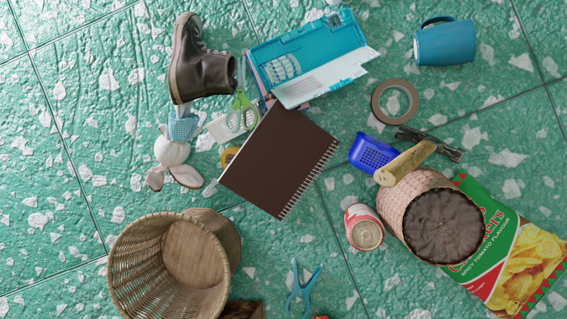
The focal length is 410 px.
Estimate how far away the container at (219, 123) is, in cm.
84.7
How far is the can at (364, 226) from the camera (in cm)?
77.8
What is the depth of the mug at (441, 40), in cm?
80.2
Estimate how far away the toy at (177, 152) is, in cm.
84.4
